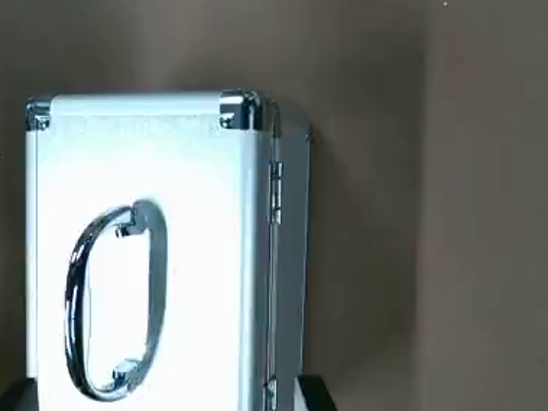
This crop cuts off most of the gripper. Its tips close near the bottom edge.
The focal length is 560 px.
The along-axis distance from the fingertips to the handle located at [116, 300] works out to 17.7 centimeters.
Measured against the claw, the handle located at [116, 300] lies left.
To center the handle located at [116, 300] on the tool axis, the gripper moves 4.3 centimeters to the left and 2.9 centimeters down.
